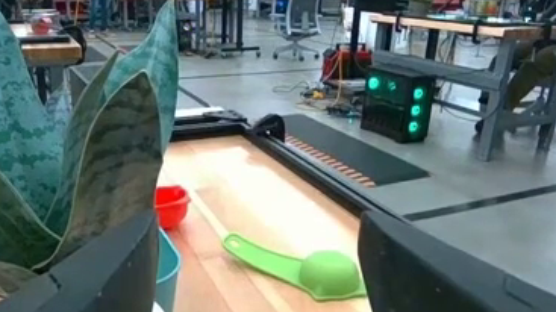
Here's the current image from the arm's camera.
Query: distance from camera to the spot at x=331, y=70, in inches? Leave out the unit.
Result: 182.1
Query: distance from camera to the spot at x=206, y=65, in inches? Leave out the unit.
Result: 202.0
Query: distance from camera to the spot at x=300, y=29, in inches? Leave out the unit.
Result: 205.6
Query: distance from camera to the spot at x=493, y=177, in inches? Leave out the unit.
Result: 117.7
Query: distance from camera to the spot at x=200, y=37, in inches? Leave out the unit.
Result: 213.6
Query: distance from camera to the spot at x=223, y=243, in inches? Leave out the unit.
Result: 18.2
